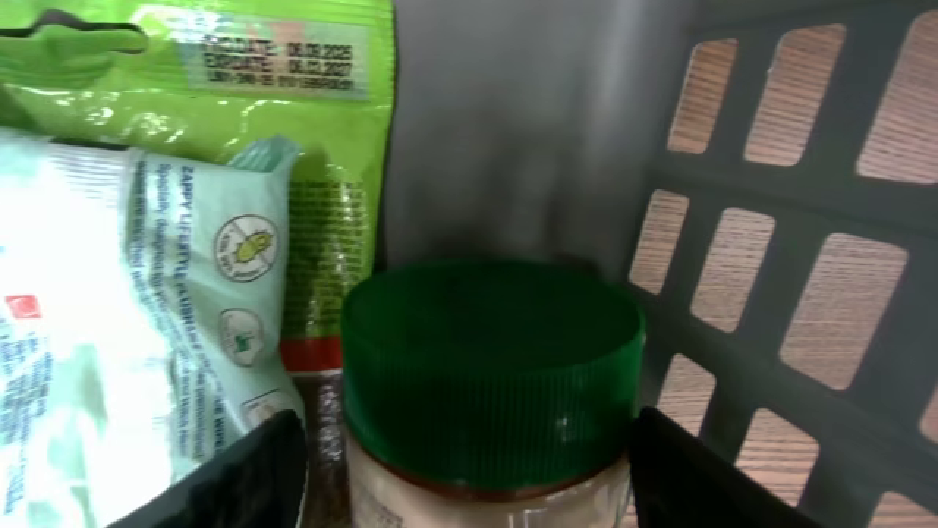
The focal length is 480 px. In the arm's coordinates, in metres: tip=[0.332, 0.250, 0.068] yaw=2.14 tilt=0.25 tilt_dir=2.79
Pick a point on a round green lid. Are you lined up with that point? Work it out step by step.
Round green lid: at (493, 345)
Going straight down, the gripper lands at: (465, 433)
Gap right in the image ≈ 0.003 m
Gap up in the image ≈ 0.024 m
Image right, in the arm's axes = (cos(yaw), sin(yaw)) = (cos(2.14), sin(2.14)) = (-0.539, 0.842)
Image up, in the arm's axes = (-sin(yaw), cos(yaw)) = (-0.842, -0.539)
Move = gap right × image right + gap up × image up = 0.003 × (-0.539, 0.842) + 0.024 × (-0.842, -0.539) = (-0.022, -0.010) m
Goal = tip + move = (0.332, 0.250) + (-0.022, -0.010) = (0.310, 0.240) m
Distance to move = √((-0.022)² + (-0.010)²) = 0.024 m
Lined up (within 0.02 m)? 0.024 ≥ 0.02, so no
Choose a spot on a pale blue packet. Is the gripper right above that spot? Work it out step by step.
Pale blue packet: at (144, 379)
Going straight down, the gripper lands at: (465, 433)
Gap right in the image ≈ -0.060 m
Gap up in the image ≈ 0.014 m
Image right, in the arm's axes = (cos(yaw), sin(yaw)) = (cos(2.14), sin(2.14)) = (-0.539, 0.842)
Image up, in the arm's axes = (-sin(yaw), cos(yaw)) = (-0.842, -0.539)
Move = gap right × image right + gap up × image up = -0.060 × (-0.539, 0.842) + 0.014 × (-0.842, -0.539) = (0.021, -0.058) m
Goal = tip + move = (0.332, 0.250) + (0.021, -0.058) = (0.353, 0.192) m
Distance to move = √(0.021² + (-0.058)²) = 0.062 m
Lined up (within 0.02 m)? 0.062 ≥ 0.02, so no
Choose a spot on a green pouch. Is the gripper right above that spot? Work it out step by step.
Green pouch: at (181, 78)
Going straight down, the gripper lands at: (465, 433)
Gap right in the image ≈ -0.056 m
Gap up in the image ≈ 0.069 m
Image right, in the arm's axes = (cos(yaw), sin(yaw)) = (cos(2.14), sin(2.14)) = (-0.539, 0.842)
Image up, in the arm's axes = (-sin(yaw), cos(yaw)) = (-0.842, -0.539)
Move = gap right × image right + gap up × image up = -0.056 × (-0.539, 0.842) + 0.069 × (-0.842, -0.539) = (-0.028, -0.084) m
Goal = tip + move = (0.332, 0.250) + (-0.028, -0.084) = (0.304, 0.166) m
Distance to move = √((-0.028)² + (-0.084)²) = 0.089 m
Lined up (within 0.02 m)? 0.089 ≥ 0.02, so no
